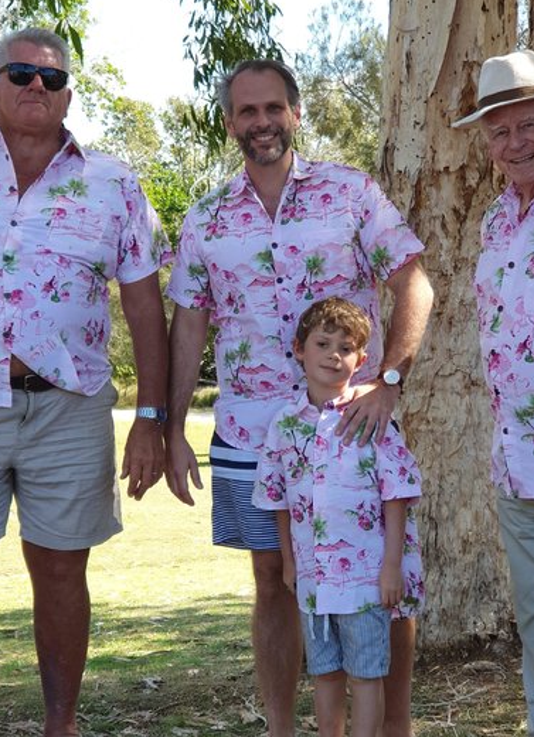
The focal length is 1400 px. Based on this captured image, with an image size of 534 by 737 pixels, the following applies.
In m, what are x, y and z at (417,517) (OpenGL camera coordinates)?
(0.61, -0.61, -5.67)

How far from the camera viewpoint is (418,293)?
4.20 meters

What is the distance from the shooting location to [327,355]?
3.94m

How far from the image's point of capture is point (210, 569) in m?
10.6

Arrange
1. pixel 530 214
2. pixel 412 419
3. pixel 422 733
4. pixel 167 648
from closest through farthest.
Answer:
pixel 530 214 → pixel 422 733 → pixel 412 419 → pixel 167 648

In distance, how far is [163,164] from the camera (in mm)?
36634

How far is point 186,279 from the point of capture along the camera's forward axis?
168 inches

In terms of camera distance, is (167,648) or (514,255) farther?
(167,648)

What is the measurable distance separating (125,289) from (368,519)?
3.61ft

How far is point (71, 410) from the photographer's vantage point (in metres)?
4.31

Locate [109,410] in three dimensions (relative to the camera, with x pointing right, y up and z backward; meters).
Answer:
(-0.49, -0.13, -4.40)

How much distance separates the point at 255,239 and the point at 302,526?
2.83ft

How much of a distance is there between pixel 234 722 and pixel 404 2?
2.86 metres

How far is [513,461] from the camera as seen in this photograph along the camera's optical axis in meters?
3.86

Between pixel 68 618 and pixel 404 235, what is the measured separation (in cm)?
159

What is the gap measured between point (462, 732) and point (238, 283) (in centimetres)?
177

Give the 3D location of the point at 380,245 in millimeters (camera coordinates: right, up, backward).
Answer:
(339, 367, -4198)

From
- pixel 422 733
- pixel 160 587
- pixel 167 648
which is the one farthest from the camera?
pixel 160 587

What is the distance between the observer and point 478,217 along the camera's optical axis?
5.55 meters

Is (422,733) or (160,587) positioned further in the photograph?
(160,587)

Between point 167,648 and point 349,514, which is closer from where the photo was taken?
point 349,514

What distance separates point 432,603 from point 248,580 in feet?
14.9

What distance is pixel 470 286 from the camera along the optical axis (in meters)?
5.56
